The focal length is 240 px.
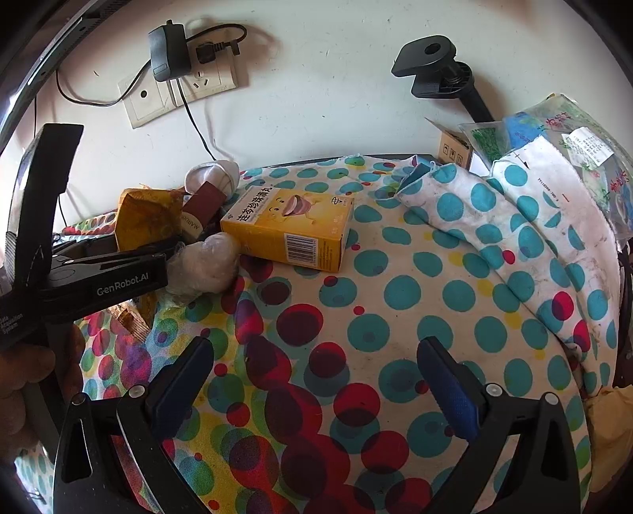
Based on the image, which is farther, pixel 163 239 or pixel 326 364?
pixel 163 239

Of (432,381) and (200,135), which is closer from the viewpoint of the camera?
(432,381)

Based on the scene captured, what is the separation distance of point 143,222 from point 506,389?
0.259 m

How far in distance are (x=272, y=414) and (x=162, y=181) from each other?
370 millimetres

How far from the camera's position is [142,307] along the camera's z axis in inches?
5.25

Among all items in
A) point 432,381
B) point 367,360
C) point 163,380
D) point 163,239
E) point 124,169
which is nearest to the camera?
point 163,380

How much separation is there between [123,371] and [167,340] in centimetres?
5.1

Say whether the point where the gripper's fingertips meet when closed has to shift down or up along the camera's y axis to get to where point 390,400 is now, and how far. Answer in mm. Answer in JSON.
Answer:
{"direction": "down", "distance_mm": 31}

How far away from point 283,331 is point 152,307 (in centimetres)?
9.7

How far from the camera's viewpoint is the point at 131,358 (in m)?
0.139

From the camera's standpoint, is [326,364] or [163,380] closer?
[163,380]

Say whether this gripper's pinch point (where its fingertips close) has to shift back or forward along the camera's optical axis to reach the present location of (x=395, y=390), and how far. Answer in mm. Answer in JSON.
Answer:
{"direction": "back", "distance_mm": 18}

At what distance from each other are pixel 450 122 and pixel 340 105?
15.8 cm

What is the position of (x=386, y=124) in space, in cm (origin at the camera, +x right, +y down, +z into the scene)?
(9.3, -18.9, 27.0)

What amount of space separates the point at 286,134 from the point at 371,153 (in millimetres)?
118

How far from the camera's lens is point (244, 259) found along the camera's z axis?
0.185 meters

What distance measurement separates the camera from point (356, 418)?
4.12 inches

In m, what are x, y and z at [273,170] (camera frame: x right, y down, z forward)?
(-0.054, -0.126, 0.291)

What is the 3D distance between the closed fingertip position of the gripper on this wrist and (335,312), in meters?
0.024

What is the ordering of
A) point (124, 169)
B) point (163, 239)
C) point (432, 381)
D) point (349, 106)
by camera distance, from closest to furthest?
point (432, 381)
point (163, 239)
point (349, 106)
point (124, 169)

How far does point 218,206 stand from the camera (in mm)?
210

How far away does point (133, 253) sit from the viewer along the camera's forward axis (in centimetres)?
12.2

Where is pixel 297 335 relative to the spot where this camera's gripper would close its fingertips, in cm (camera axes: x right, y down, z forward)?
(-1.2, 0.3, 1.2)

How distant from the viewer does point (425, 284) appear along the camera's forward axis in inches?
5.98

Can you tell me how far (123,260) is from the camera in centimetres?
10.7

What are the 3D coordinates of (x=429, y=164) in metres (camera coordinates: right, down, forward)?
(0.129, -0.119, 0.239)

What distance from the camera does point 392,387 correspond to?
11.3cm
